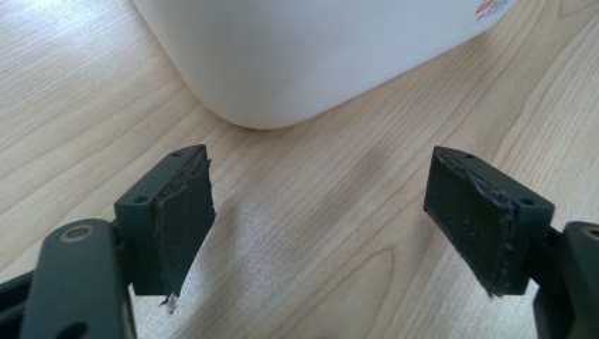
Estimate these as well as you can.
Q: Taking 3 in as the threshold, is the spot at pixel (74, 61) beyond it from the camera?
A: yes
Q: Which one is more in the foreground, the spot at pixel (485, 194) or the spot at pixel (400, 173)?
A: the spot at pixel (485, 194)
Q: Between the spot at pixel (191, 230) and the spot at pixel (31, 170), which is at greater depth?
A: the spot at pixel (31, 170)
Q: How much distance separates the camera from the spot at pixel (365, 273)? Round it.
A: about 4 in
Q: What distance is the spot at pixel (531, 178) from the camera at? Round it.
A: about 5 in
Q: How far do you reckon the spot at pixel (74, 61) is from the spot at pixel (485, 194)? Round it.
A: about 7 in
